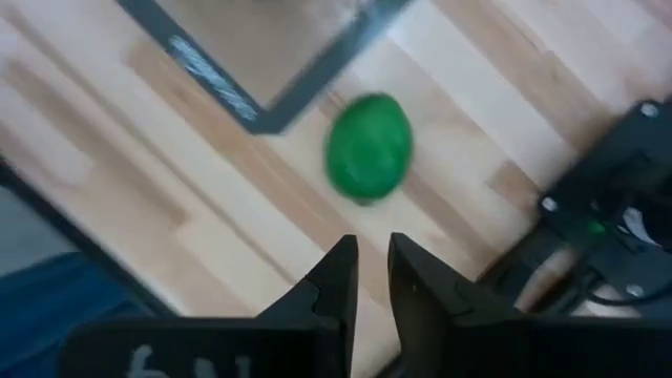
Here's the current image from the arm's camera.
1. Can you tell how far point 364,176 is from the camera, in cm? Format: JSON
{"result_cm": 25.7}
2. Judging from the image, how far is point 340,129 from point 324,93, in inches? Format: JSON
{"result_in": 2.3}
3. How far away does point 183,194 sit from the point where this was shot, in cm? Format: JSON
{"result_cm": 31.7}
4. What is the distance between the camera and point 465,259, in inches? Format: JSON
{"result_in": 12.6}
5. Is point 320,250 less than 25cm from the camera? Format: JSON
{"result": false}
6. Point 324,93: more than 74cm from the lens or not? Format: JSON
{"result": false}
